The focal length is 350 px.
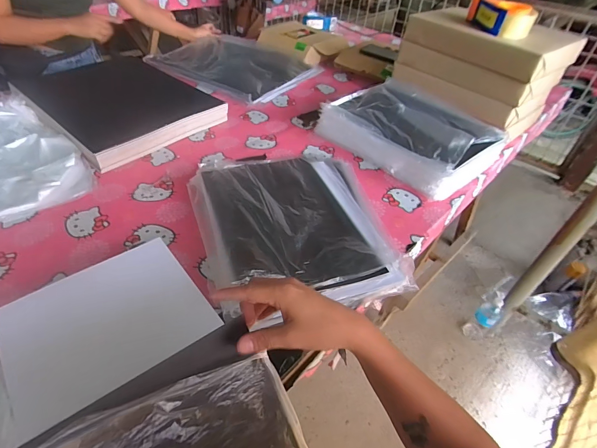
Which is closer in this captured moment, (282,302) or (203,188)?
(282,302)

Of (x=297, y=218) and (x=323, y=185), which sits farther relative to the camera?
(x=323, y=185)

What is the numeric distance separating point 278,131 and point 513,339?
4.858ft

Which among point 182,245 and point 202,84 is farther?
point 202,84

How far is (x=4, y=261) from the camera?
61.0 centimetres

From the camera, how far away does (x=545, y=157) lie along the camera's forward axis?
1700 mm

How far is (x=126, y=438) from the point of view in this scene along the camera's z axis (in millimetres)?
320

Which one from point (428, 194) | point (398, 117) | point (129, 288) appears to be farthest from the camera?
point (398, 117)

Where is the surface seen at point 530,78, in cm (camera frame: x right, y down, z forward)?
(57.0, -35.8, 86.4)

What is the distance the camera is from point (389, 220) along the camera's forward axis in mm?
759

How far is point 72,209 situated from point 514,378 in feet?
5.837

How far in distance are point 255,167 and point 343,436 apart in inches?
41.45

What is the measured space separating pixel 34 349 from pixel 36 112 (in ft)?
2.575

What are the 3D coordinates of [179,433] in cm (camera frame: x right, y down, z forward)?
(-12.0, 21.1, 34.5)

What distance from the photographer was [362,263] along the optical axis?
1.953 feet

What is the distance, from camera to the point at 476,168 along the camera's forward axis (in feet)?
2.810

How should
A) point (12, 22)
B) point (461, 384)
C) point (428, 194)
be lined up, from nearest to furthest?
1. point (428, 194)
2. point (12, 22)
3. point (461, 384)

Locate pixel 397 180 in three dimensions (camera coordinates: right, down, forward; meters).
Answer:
(0.244, -0.107, 0.857)

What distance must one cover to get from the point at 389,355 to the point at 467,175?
2.018 feet

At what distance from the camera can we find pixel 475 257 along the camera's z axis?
1992 millimetres

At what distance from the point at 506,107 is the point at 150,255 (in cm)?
95.9

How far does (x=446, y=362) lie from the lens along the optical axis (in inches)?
60.49

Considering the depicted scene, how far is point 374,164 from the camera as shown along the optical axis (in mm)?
891
